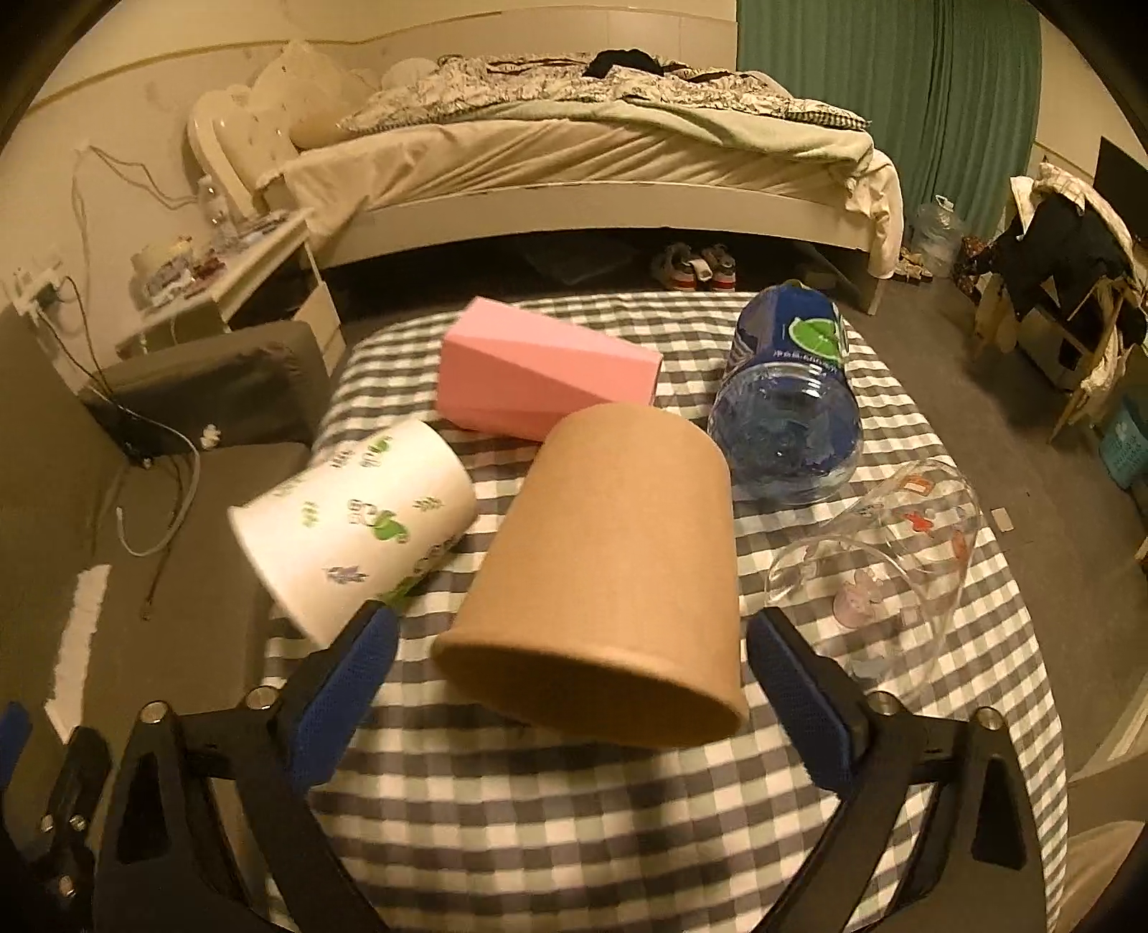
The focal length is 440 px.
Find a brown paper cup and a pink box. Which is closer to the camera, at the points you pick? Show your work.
Brown paper cup: at (611, 574), depth ≈ 9.2 cm
Pink box: at (545, 376), depth ≈ 18.0 cm
Compare the depths: 9.2 < 18.0
Answer: brown paper cup
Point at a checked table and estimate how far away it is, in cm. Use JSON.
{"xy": [574, 827], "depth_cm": 11.8}
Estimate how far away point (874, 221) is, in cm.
96.4
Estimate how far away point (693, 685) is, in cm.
7.7
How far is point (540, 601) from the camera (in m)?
0.088
